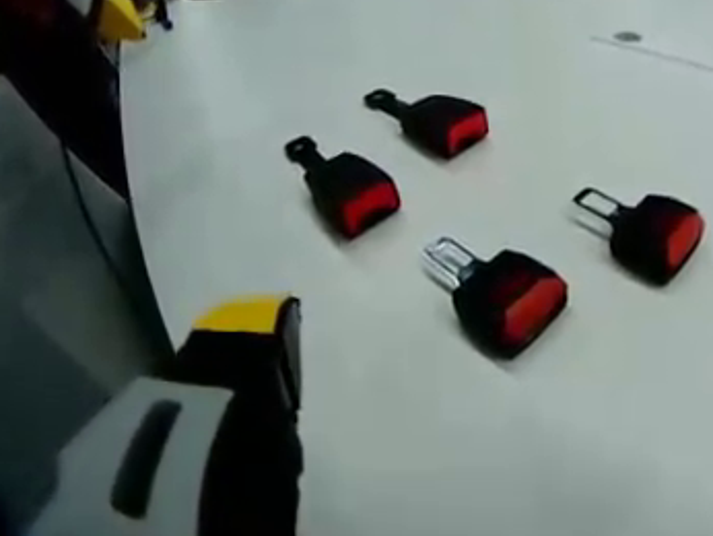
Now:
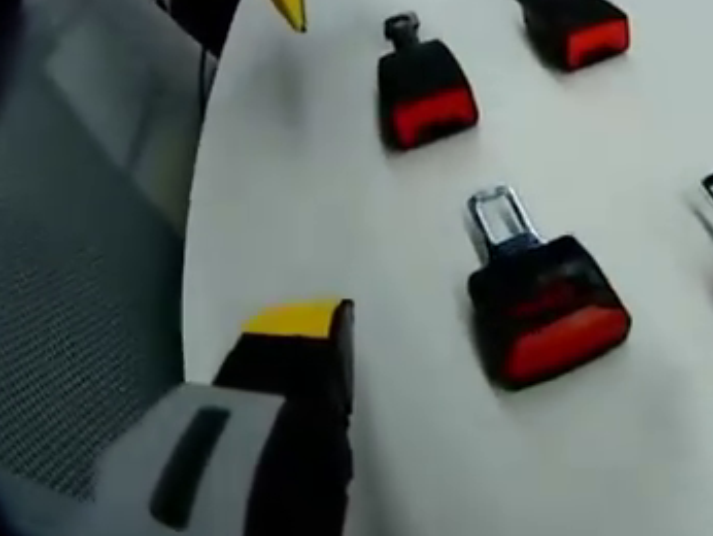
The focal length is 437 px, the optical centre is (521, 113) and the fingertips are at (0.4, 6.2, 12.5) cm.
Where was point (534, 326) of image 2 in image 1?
[511, 304]
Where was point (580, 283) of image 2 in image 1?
[529, 270]
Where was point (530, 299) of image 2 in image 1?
[502, 290]
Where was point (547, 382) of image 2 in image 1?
[530, 345]
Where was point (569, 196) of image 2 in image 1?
[487, 235]
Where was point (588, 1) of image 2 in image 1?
[449, 102]
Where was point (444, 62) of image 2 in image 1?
[359, 167]
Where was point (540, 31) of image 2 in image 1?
[418, 132]
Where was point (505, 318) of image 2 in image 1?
[490, 308]
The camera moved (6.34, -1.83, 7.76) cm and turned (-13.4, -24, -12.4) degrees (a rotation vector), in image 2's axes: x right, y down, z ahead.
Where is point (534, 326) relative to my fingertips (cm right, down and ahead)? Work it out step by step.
Match in image 1: (511, 304)
Lens distortion: significant, but it mostly cancels in the depth
With the camera's turn undone = (511, 304) rotated by (13.4, 24, 12.4) degrees = (665, 212)
Disparity in x = 665 − 534 = 131 px
Pixels from centre = 665 − 521 = 144 px
Depth = (focal length × move right − pixels from centre × move ahead) / disparity = (437 × 6.34 − 144 × 7.76) / 131 = (2770.58 − 1117.44) / 131 = 1653.14 / 131 = 12.6 cm
Right of the camera ≈ 0.4 cm
Down from the camera ≈ 6.7 cm
Offset = (right, down, depth) − fingertips = (0.4, 6.7, 12.6) − (0.4, 6.2, 12.5) = (0.0, 0.5, 0.1) cm
If I closed now, would that point be between the fingertips? yes
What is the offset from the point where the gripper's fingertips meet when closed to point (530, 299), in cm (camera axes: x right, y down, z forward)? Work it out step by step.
Match in image 1: (502, 290)
Lens distortion: small
With the camera's turn undone = (502, 290) rotated by (13.4, 24, 12.4) degrees = (660, 197)
Disparity in x = 660 − 530 = 130 px
Pixels from centre = 660 − 521 = 139 px
Depth = (focal length × move right − pixels from centre × move ahead) / disparity = (437 × 6.34 − 139 × 7.76) / 130 = (2770.58 − 1078.64) / 130 = 1691.94 / 130 = 13.0 cm
Right of the camera ≈ 0.3 cm
Down from the camera ≈ 5.9 cm
Offset = (right, down, depth) − fingertips = (0.3, 5.9, 13.0) − (0.4, 6.2, 12.5) = (-0.1, -0.3, 0.5) cm
If I closed now, would that point be between the fingertips? yes
